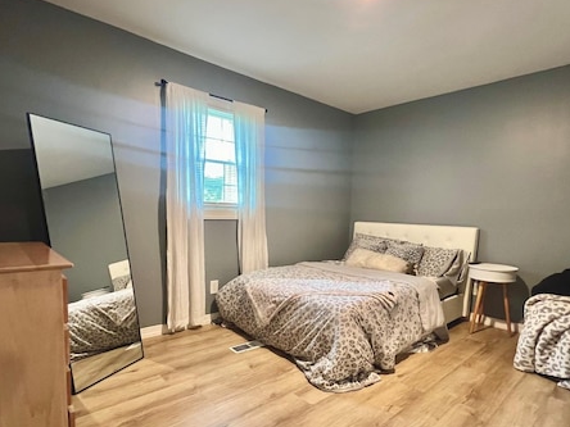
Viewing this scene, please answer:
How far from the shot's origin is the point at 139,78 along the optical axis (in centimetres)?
269

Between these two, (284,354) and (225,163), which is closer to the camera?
(284,354)

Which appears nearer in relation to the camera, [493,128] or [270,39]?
[270,39]

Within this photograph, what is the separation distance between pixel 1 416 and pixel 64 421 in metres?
0.21

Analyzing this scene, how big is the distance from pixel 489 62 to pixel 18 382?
379 centimetres

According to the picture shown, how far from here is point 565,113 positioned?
2.91 meters

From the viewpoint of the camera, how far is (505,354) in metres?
2.46

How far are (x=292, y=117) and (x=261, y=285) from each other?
6.75 ft

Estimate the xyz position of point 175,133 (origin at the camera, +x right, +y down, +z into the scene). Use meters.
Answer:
(-0.93, -0.65, 2.81)

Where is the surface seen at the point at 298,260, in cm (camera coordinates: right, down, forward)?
(17, 61, 389)

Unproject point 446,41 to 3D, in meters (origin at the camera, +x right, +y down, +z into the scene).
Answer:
(1.23, -1.29, 2.61)

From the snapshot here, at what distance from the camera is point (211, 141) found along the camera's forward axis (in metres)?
3.13

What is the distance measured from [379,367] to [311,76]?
2738mm

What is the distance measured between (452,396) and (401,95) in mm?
3136

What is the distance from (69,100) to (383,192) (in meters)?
3.37

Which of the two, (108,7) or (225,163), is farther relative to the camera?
(225,163)

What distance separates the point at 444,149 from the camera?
12.0 ft

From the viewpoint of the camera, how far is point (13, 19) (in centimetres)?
218

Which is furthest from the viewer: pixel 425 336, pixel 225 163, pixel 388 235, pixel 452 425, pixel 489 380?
pixel 388 235

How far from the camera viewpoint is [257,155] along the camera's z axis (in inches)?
133

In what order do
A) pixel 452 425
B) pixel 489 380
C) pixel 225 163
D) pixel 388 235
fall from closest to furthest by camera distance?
pixel 452 425 → pixel 489 380 → pixel 225 163 → pixel 388 235

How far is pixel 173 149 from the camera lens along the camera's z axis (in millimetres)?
2792

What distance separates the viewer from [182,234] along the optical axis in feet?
9.20
